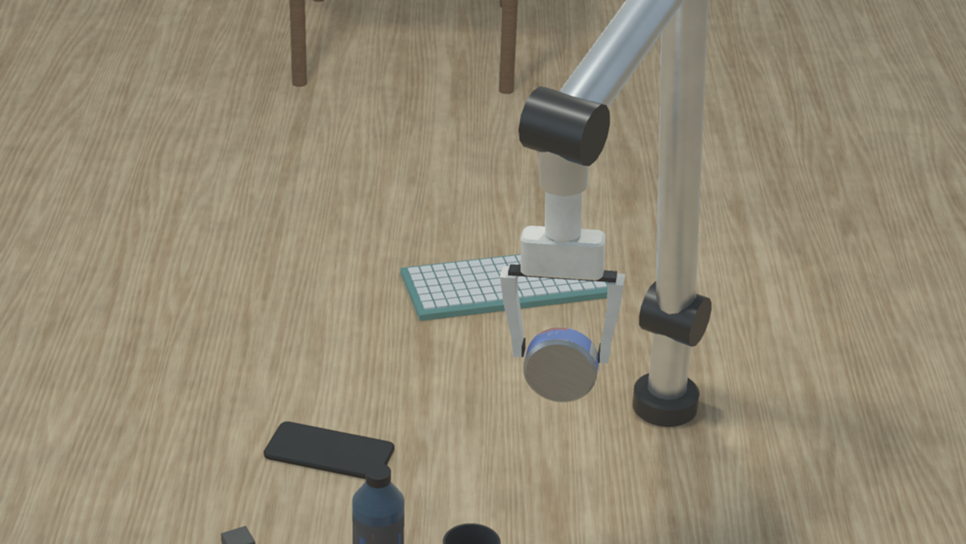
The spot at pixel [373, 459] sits two hundred twenty-three centimetres from the camera.
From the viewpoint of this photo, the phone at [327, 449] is two hundred twenty-five centimetres away.
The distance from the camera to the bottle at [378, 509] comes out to two hundred centimetres.
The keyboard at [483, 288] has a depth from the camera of two hundred fifty-seven centimetres.
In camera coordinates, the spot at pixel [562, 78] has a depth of three hundred twenty centimetres.
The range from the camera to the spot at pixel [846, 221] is two hundred eighty centimetres.
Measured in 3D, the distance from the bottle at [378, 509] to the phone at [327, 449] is twenty-seven centimetres.
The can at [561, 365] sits one hundred ninety-five centimetres from the camera.
